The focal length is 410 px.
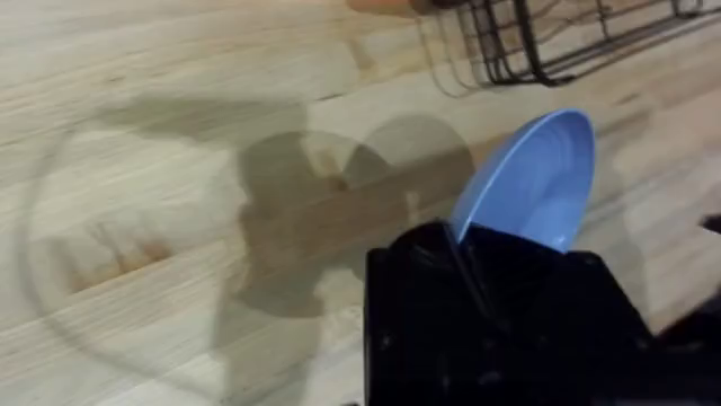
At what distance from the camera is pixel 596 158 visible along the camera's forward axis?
1.720 feet

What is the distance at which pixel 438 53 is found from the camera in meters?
0.43

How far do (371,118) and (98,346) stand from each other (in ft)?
1.01

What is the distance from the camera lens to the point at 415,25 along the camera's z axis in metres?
0.41

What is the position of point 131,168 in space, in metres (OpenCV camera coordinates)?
(-0.182, -0.031, 0.330)

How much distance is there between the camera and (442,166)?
0.44m

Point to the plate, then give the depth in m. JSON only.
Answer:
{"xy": [530, 185], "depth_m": 0.232}

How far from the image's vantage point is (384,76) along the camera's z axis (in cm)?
40.7

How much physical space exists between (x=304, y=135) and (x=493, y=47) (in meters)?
0.24

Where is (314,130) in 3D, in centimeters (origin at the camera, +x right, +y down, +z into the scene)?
(-4.0, -7.2, 38.4)

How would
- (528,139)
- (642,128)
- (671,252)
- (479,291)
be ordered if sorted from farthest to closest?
(671,252), (642,128), (528,139), (479,291)

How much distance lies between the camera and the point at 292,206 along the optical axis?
1.251 feet

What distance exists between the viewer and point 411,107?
420 millimetres

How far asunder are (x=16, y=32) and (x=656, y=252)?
29.84 inches

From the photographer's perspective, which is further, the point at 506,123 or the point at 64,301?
the point at 506,123

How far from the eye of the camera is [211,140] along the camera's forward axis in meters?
0.35

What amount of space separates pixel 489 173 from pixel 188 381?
316 mm

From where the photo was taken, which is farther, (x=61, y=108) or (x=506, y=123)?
(x=506, y=123)
